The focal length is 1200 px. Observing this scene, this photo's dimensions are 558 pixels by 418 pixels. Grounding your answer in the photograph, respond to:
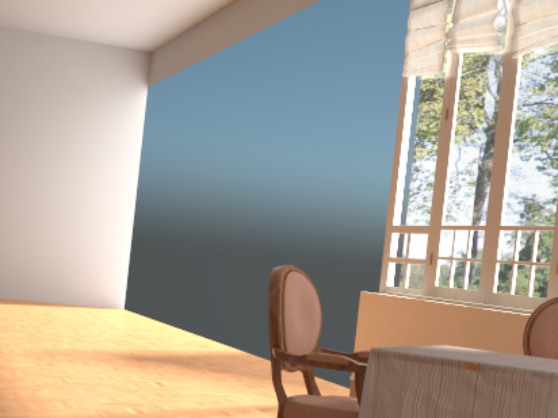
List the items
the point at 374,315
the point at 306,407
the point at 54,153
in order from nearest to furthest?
the point at 306,407 → the point at 374,315 → the point at 54,153

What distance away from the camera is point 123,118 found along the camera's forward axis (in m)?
18.8

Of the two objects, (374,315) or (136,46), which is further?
(136,46)

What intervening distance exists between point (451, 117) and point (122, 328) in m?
7.10

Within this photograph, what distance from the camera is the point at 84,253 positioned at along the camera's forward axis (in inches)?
730

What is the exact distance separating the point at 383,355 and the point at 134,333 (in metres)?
9.74

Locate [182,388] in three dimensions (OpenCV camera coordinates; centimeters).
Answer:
(-67, 125, 836)

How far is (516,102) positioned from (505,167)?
0.40 metres

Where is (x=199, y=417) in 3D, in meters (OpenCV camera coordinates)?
(-0.46, 1.21, 6.95)

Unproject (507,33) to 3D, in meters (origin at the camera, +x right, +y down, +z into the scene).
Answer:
(1.43, -1.10, 7.54)

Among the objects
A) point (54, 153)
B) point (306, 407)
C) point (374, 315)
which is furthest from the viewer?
point (54, 153)

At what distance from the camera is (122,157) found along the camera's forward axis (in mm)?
18755

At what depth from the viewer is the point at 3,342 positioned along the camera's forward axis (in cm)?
1061

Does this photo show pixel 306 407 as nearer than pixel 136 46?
Yes

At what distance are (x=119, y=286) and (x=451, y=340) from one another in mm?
11846

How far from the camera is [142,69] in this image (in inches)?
743

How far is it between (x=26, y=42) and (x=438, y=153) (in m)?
11.3

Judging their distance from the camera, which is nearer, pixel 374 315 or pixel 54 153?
pixel 374 315

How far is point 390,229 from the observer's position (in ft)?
29.3

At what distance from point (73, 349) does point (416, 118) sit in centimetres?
388

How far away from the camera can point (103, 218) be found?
61.2ft

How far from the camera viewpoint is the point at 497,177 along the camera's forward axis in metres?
7.41

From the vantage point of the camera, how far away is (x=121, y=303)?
18.7 m
